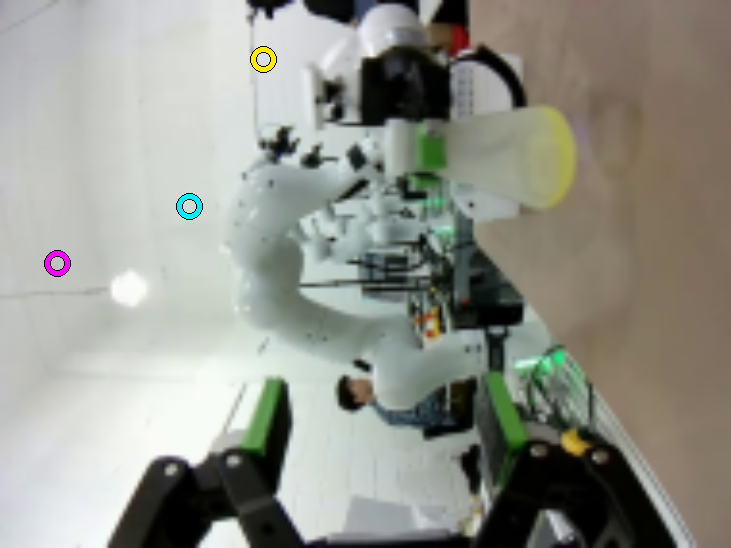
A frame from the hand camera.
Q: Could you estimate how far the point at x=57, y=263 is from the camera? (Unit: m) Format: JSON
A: {"estimate_m": 3.96}
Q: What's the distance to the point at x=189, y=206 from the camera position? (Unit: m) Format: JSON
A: {"estimate_m": 4.58}
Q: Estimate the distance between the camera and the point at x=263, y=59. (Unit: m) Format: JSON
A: {"estimate_m": 4.03}
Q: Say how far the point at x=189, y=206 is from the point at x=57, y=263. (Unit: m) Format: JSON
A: {"estimate_m": 1.83}
